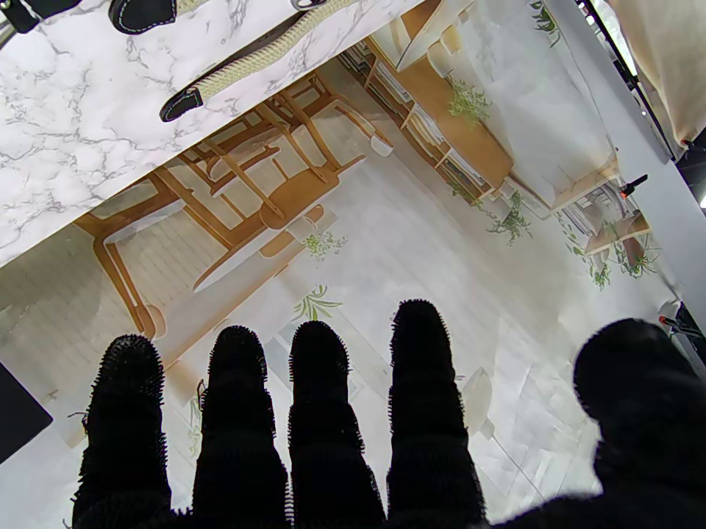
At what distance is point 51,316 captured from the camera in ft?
1.506

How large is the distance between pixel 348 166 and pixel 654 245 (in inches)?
39.87

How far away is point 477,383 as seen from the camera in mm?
709

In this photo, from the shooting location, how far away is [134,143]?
0.343 meters

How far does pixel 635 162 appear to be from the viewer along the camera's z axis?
1.711 m

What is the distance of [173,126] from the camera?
0.371 m

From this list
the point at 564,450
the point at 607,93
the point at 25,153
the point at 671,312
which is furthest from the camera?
the point at 607,93

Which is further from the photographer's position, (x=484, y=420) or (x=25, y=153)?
(x=484, y=420)

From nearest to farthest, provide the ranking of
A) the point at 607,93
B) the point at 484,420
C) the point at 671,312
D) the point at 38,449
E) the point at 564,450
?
1. the point at 38,449
2. the point at 484,420
3. the point at 564,450
4. the point at 671,312
5. the point at 607,93

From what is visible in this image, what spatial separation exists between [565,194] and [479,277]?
18.30 inches

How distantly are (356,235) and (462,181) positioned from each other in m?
0.335

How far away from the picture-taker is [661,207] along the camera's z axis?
176.4 centimetres

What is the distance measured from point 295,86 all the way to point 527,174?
624mm

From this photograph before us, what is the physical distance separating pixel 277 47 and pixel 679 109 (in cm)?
235.3

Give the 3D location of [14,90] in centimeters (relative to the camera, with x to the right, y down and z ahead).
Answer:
(-17.6, -9.1, 19.6)

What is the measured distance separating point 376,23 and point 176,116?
0.324 m

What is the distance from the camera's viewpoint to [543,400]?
0.769m

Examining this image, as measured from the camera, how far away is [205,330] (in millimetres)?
533

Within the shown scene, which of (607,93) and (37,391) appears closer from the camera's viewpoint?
(37,391)

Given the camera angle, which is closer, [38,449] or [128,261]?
[38,449]

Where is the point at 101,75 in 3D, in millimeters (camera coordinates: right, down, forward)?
(-154, -116, 235)

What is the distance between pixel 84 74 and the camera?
224mm

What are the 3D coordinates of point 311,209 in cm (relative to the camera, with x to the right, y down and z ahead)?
(-7.2, -9.4, 68.4)
